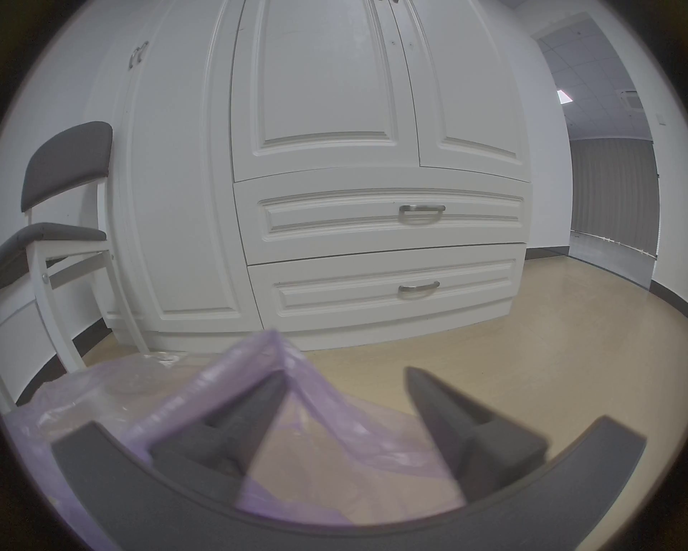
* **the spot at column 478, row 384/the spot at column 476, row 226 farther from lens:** the spot at column 476, row 226
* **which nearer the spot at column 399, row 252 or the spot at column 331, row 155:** the spot at column 331, row 155
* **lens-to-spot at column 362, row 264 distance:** 41.0 cm
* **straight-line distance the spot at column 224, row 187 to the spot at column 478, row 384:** 69.9 cm
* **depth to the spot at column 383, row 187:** 35.8 cm
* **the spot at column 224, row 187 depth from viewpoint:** 33.0 cm
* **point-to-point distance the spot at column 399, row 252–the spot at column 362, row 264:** 8.6 cm
